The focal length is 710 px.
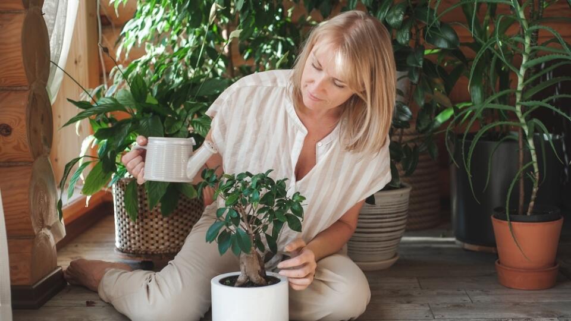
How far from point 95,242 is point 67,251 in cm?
16

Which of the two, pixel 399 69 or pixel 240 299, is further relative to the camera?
pixel 399 69

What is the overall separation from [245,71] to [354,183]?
0.91 meters

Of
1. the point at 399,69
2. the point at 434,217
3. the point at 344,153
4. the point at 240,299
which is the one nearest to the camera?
the point at 240,299

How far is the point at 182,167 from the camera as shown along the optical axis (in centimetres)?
163

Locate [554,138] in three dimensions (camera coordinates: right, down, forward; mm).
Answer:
(988, -82, 2592)

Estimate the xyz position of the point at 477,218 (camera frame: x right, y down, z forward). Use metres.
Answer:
(0.70, 0.21, 2.57)

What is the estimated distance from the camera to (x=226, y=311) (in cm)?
163

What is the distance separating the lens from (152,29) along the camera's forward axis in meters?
2.45

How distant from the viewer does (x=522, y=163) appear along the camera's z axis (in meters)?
2.34

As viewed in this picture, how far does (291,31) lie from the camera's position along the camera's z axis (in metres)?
2.61

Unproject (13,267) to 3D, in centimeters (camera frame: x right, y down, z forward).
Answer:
(-77, 30, 200)

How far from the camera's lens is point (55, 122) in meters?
3.04

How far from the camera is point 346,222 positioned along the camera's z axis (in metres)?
1.99

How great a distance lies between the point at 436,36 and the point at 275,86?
1.85ft

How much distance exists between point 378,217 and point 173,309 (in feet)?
2.86

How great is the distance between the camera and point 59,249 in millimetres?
2672

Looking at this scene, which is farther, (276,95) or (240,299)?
(276,95)

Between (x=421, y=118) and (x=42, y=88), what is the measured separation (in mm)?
1223

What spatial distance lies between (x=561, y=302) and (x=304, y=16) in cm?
134

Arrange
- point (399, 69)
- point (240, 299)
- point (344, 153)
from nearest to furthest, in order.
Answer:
point (240, 299) < point (344, 153) < point (399, 69)

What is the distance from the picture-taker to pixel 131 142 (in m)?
2.30
